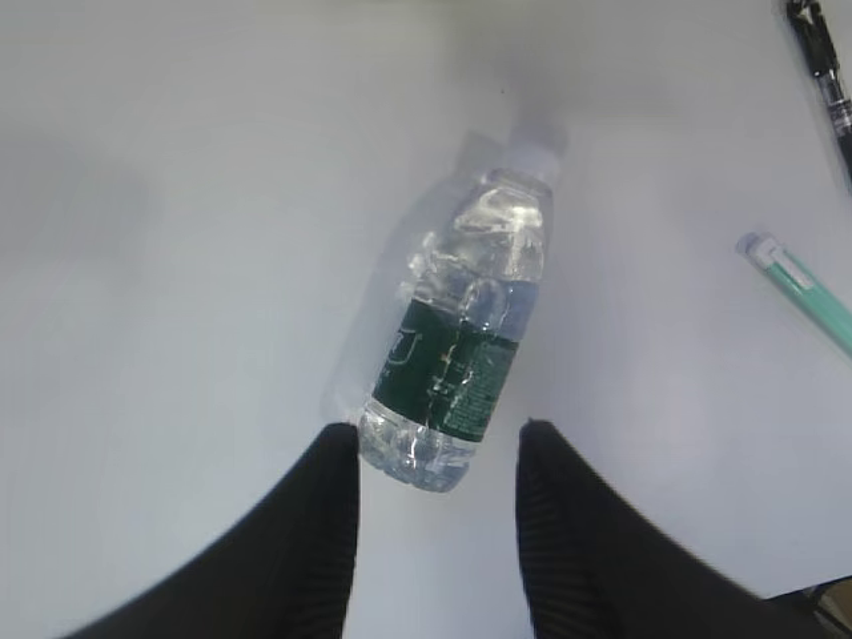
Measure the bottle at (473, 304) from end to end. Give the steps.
Actual span ≈ 19.4 cm
Opposite edges: (399, 478), (541, 147)
Apparent span = sqrt((541 - 399)^2 + (478 - 147)^2) = 360 px
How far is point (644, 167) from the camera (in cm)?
36.8
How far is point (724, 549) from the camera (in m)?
0.38
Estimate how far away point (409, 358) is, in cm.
31.2
